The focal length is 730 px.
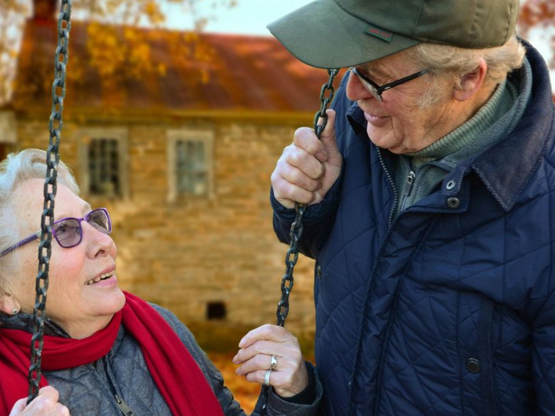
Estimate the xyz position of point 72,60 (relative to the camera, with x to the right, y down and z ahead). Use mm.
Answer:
(-3757, -2709, 13156)

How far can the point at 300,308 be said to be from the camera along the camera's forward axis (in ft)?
51.5

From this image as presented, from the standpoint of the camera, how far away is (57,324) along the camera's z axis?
7.29 ft

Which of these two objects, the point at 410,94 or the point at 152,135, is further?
the point at 152,135

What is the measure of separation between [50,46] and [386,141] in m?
14.3

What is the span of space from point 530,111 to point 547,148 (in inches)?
4.2

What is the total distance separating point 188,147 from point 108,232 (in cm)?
1272

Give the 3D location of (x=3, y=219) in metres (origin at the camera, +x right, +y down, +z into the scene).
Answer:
(-0.82, 0.04, 2.15)

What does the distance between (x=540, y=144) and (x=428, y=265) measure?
42 cm

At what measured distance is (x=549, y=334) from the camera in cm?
180

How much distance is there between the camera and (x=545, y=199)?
1.82 meters

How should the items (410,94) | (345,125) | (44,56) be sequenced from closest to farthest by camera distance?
(410,94) < (345,125) < (44,56)

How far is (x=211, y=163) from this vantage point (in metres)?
15.0

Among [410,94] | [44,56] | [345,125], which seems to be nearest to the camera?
[410,94]

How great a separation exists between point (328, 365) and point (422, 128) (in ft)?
2.51

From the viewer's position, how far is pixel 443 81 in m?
1.88

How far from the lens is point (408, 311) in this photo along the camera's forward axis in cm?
196

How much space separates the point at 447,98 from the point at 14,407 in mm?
1410

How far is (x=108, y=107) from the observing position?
13.7 meters

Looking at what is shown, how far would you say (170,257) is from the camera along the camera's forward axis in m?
14.6

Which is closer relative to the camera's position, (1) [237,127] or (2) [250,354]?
(2) [250,354]

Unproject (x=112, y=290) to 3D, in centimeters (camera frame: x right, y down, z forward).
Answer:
(-52, 26, 225)

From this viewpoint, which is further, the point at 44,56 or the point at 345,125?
the point at 44,56
